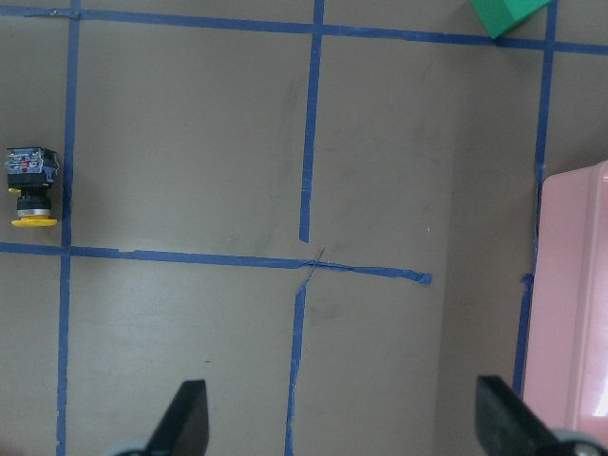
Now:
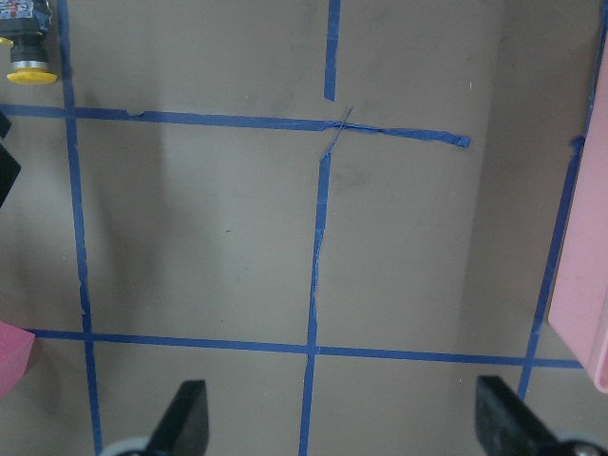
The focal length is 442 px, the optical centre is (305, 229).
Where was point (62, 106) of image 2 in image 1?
[59, 245]
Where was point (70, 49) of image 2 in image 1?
[72, 196]
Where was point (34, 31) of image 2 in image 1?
[41, 183]
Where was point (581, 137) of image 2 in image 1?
[531, 275]
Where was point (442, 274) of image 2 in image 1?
[413, 403]
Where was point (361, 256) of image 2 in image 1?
[335, 385]
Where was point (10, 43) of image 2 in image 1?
[19, 192]
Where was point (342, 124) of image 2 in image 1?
[315, 263]
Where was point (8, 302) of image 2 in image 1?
out of view
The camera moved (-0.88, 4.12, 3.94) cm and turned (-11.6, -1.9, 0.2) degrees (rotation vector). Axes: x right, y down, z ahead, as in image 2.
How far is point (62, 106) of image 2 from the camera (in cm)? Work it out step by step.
Same point in image 1: (59, 245)
Lens distortion: small
Without the rotation = (59, 245) rotated by (11.6, 1.9, -0.2) degrees = (75, 156)
Parallax in y = 156 - 106 = 50 px
Pixels from centre = 156 - 229 = -73 px
Depth = (focal length * move down - pixels from centre * move ahead) / parallax = (442 * 4.12 - (-73) * 3.94) / 50 = (1821.04 - (-287.62)) / 50 = 2108.66 / 50 = 42.2 cm
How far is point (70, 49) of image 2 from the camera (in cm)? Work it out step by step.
Same point in image 1: (72, 196)
Lens distortion: small
Without the rotation = (72, 196) rotated by (11.6, 1.9, -0.2) degrees = (82, 106)
Parallax in y = 106 - 49 = 57 px
Pixels from centre = 106 - 229 = -123 px
Depth = (focal length * move down - pixels from centre * move ahead) / parallax = (442 * 4.12 - (-123) * 3.94) / 57 = (1821.04 - (-484.62)) / 57 = 2305.66 / 57 = 40.5 cm
